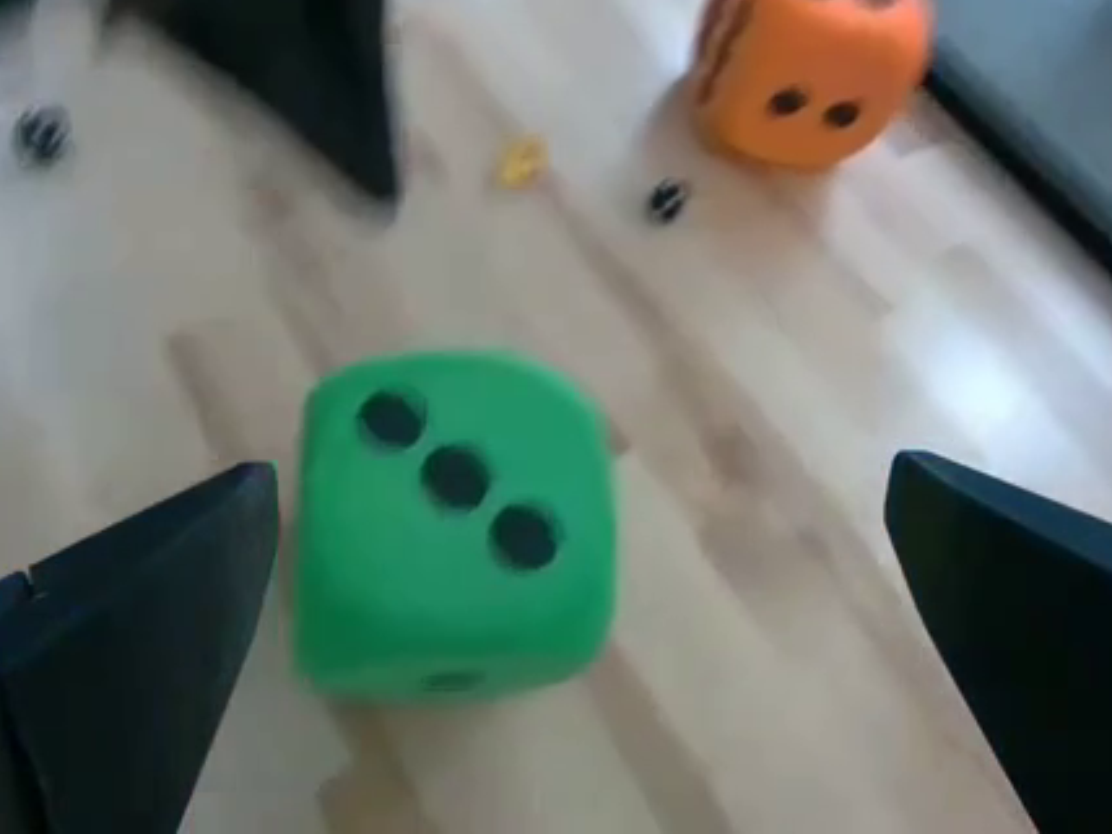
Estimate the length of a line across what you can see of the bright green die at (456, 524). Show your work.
Real span ≈ 7.4 cm
Opposite edges: (300, 524), (614, 524)
Span in pixels = 614 - 300 = 314 px
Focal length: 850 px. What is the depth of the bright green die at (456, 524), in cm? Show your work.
Distance from the camera = focal length * real span / span in pixels = 850 * 7.4 / 314 = 20.0 cm
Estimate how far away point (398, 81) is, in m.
0.39
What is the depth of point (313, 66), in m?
0.20
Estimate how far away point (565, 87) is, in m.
0.41
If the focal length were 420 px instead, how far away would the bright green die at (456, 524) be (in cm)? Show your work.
Distance from the camera = focal length * real span / span in pixels = 420 * 7.4 / 314 = 9.9 cm
